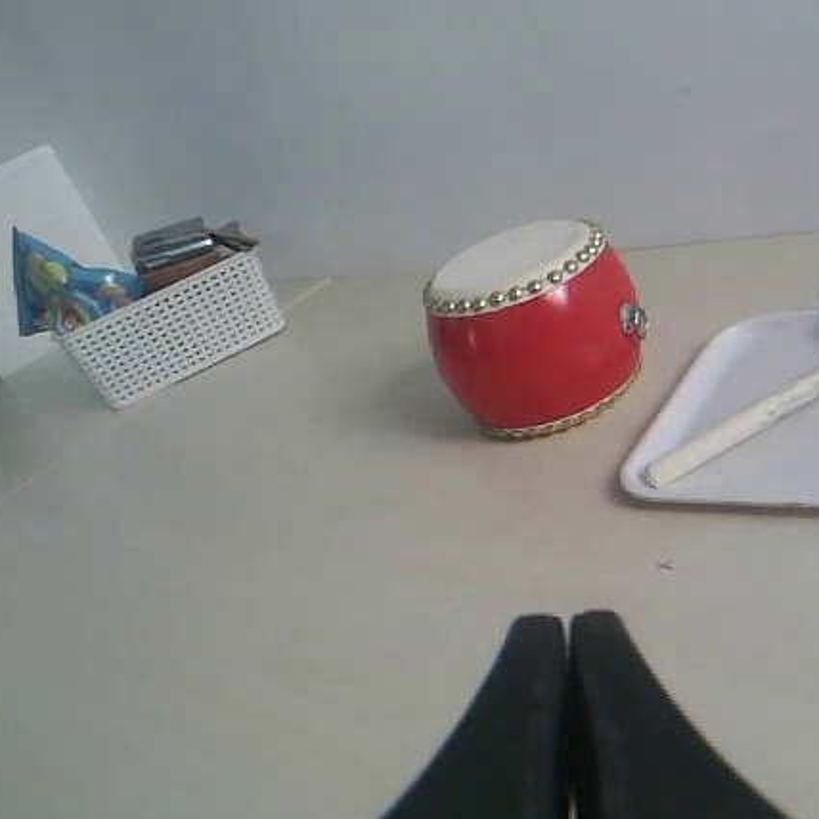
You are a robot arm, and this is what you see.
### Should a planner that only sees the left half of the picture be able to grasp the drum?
no

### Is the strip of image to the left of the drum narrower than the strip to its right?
no

